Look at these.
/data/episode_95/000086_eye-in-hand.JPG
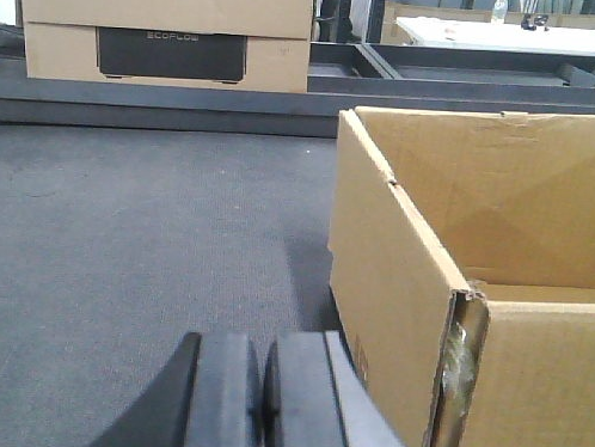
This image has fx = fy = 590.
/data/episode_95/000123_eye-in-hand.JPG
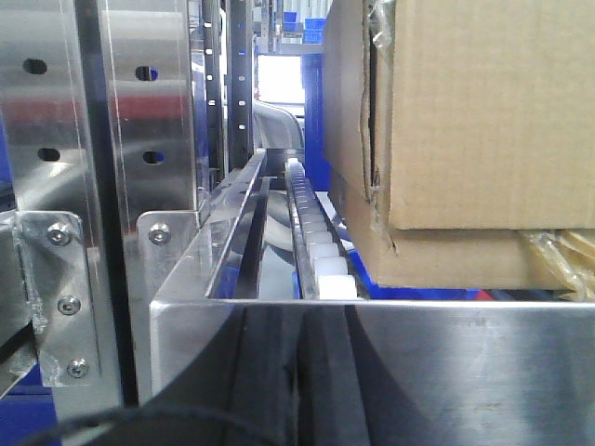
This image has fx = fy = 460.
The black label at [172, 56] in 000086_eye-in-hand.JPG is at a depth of 92.7 centimetres.
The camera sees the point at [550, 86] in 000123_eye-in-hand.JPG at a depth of 22.2 centimetres.
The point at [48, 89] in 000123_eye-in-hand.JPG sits 25.2 centimetres from the camera.
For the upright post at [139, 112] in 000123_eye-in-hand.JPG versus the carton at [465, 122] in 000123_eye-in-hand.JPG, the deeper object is the upright post.
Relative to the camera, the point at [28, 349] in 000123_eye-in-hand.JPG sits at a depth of 29.8 centimetres.
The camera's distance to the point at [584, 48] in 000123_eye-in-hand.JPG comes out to 21.7 centimetres.
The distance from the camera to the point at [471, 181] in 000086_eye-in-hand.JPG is 58.5 centimetres.
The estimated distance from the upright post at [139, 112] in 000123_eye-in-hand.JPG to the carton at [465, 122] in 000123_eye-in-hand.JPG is 17.7 centimetres.
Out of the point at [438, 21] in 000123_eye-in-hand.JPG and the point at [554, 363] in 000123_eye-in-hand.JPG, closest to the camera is the point at [554, 363] in 000123_eye-in-hand.JPG.
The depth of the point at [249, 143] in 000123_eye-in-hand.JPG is 91.2 centimetres.
